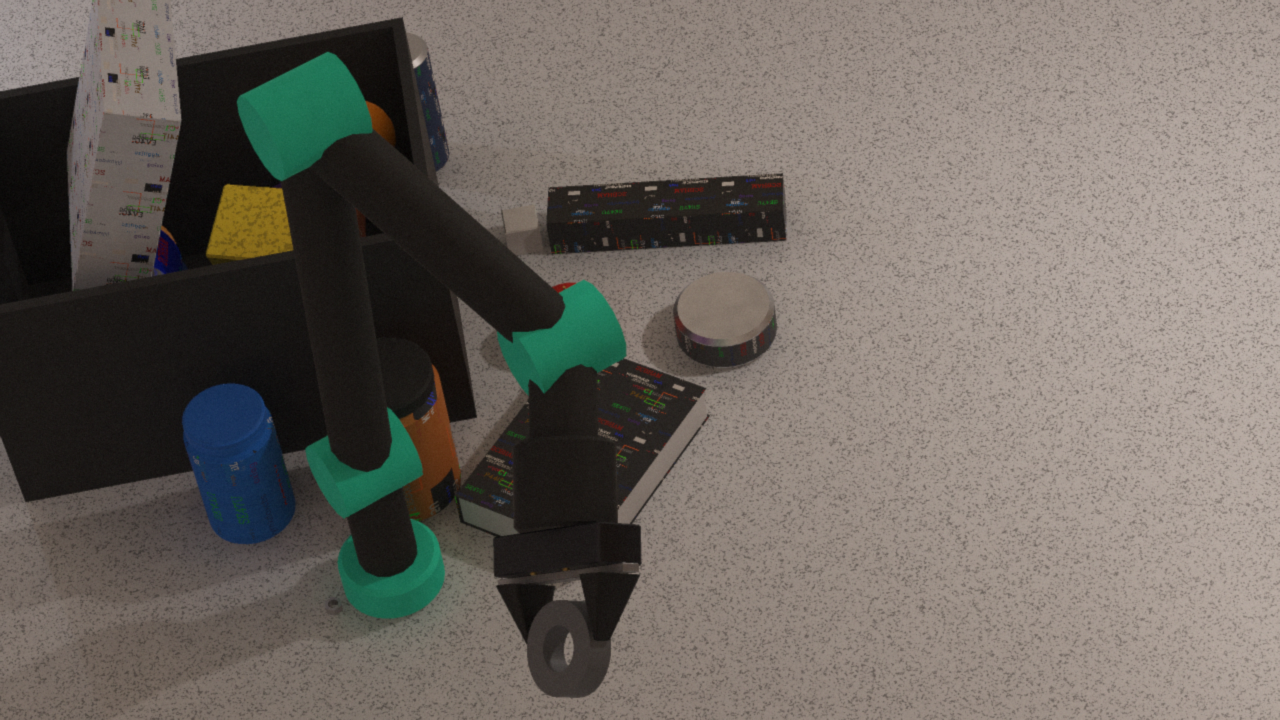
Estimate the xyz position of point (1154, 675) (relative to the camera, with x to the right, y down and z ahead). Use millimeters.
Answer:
(388, 238, 2505)

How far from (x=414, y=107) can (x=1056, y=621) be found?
2.174ft

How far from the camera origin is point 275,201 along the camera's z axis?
2.684 metres

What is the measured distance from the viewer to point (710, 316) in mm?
2758

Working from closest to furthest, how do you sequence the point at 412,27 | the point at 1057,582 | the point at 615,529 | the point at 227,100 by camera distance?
the point at 615,529, the point at 1057,582, the point at 227,100, the point at 412,27

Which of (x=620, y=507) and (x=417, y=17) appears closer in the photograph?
(x=620, y=507)

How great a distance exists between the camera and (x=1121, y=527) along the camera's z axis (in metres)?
2.605

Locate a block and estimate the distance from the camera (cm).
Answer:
(522,229), 285.8 cm

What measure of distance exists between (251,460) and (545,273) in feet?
1.202

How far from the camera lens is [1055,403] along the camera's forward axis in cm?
269.9

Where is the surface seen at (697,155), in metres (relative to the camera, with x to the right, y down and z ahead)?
(0.051, -0.181, 2.940)

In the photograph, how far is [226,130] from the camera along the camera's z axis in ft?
9.253

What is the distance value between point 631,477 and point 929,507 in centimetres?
23.8

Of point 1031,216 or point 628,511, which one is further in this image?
point 1031,216

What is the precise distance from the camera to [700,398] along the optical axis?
270.5 cm

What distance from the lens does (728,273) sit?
278.9 centimetres

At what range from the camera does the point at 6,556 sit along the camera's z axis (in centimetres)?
270.9

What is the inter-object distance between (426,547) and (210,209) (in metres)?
0.433
